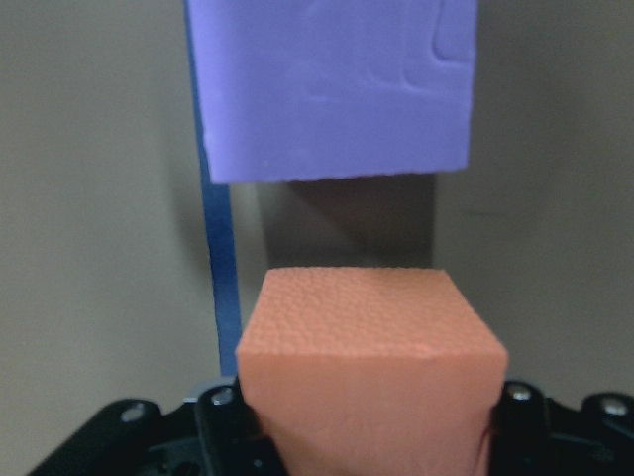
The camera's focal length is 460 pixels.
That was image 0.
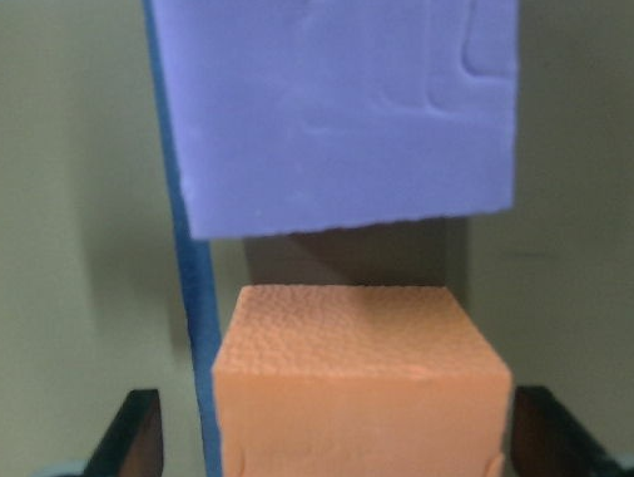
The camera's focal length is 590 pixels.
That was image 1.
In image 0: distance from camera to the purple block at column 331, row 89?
Roughly 3.8 inches

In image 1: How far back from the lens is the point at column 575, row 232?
Roughly 6.6 inches

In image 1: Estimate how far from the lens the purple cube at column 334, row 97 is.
Roughly 3.8 inches

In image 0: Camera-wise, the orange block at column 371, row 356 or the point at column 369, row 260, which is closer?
The orange block at column 371, row 356

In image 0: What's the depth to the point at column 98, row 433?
Roughly 3.7 inches

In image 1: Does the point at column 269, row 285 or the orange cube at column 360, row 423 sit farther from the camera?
The point at column 269, row 285

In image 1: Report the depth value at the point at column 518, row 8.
Roughly 6.1 inches

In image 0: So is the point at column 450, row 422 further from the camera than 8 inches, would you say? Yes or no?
No

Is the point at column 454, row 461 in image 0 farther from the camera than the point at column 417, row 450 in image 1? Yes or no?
No

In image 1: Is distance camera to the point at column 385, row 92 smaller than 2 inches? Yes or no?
No

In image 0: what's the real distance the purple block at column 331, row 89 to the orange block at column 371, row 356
Roughly 2.2 inches

